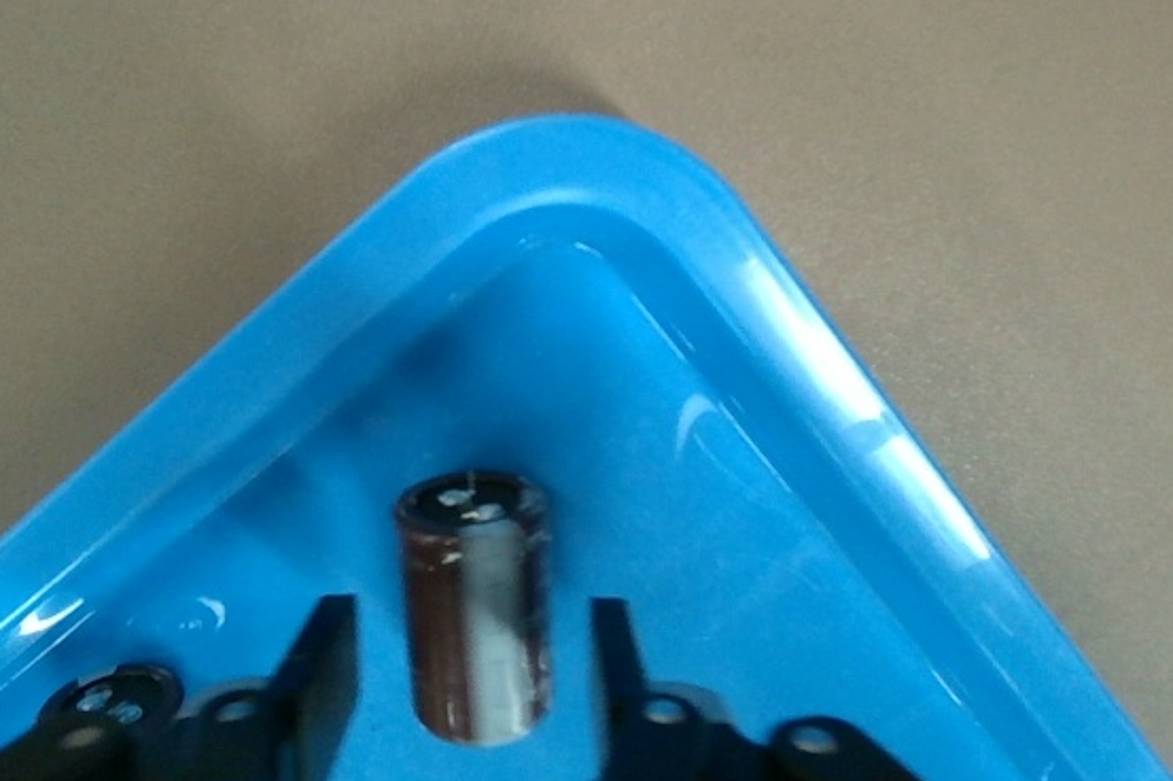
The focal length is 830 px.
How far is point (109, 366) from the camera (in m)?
0.171
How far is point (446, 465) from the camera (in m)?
0.172
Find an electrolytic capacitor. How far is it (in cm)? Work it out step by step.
Position in the image: (471, 610)
Edges: (466, 474), (494, 744)
Span in the image = √((494 - 466)² + (744 - 474)²) = 271 px
True span ≈ 5.3 cm
Depth = focal length · true span / span in the image = 830 · 5.3 / 271 = 16.2 cm
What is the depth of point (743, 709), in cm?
18.8
